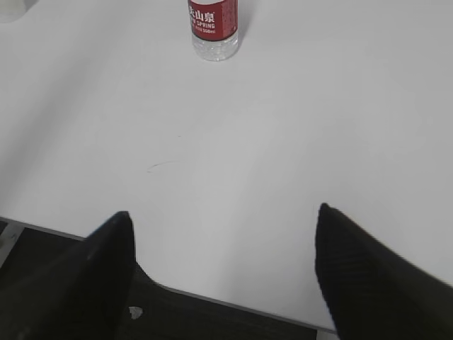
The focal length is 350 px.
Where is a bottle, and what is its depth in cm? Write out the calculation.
Pixel: (213, 17)
Opposite edges: (191, 30), (237, 29)
Apparent size = sqrt((237 - 191)^2 + (30 - 29)^2) = 46 px
Real size: about 5.8 cm
Depth = focal length * real size / apparent size = 350 * 5.8 / 46 = 44.1 cm
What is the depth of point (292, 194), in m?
0.363
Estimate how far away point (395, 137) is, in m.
0.397
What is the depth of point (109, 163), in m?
0.393
